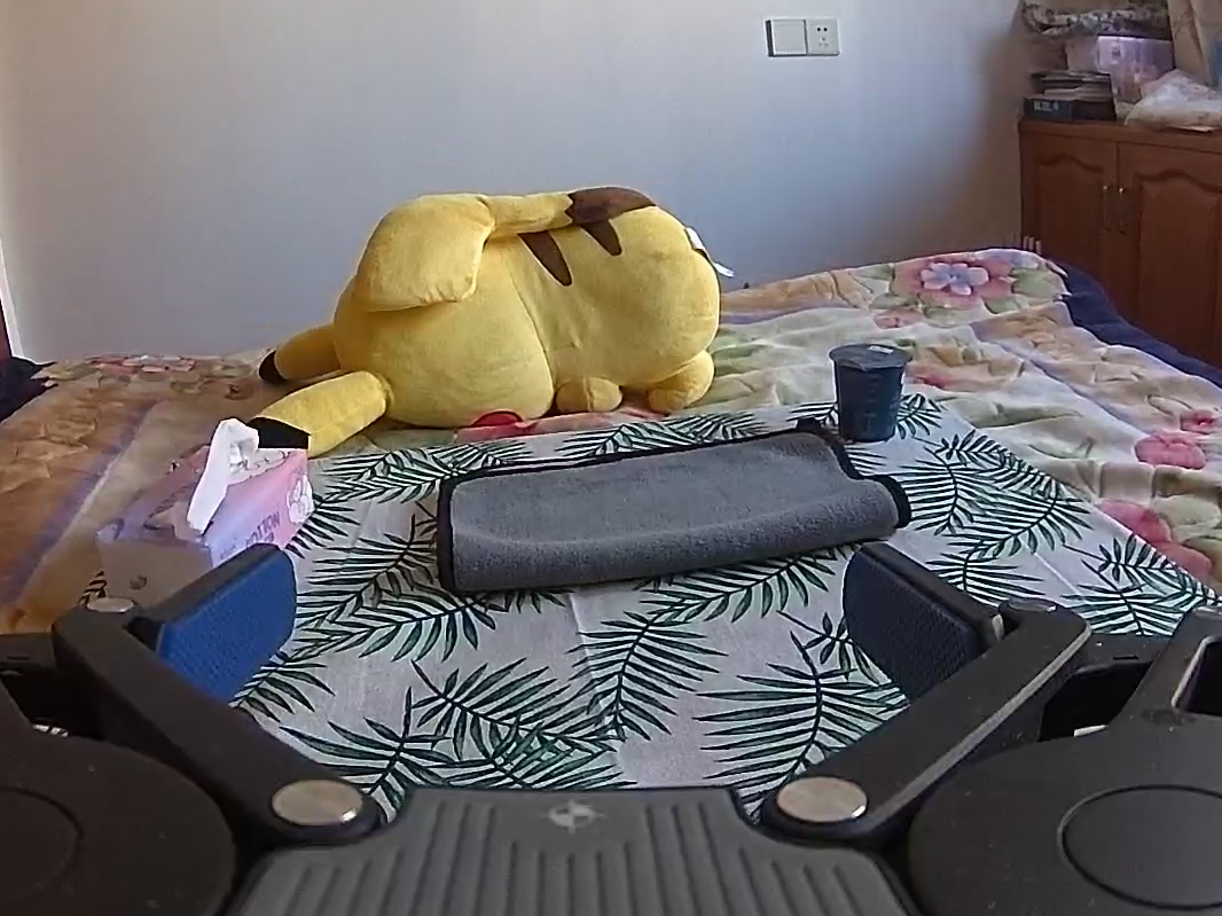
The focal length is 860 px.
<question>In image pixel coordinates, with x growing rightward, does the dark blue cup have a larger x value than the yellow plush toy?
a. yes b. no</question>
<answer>a</answer>
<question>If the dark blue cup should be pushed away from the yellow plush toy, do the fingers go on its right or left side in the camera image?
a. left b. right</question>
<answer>a</answer>
